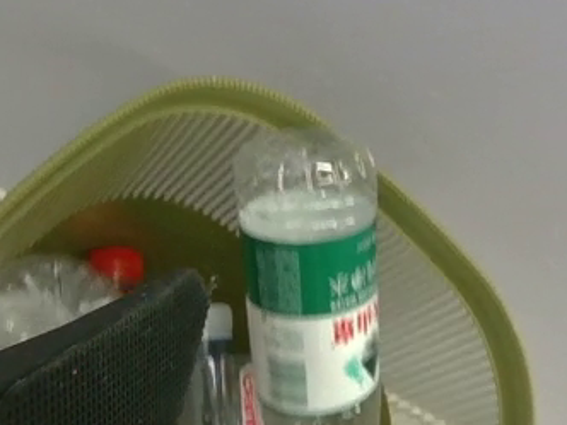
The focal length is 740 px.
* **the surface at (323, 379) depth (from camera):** 14 in.
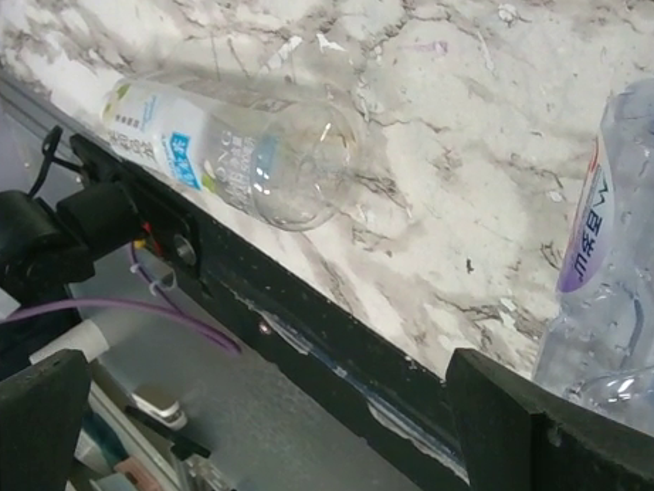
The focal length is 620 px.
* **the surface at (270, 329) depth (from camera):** 20 in.
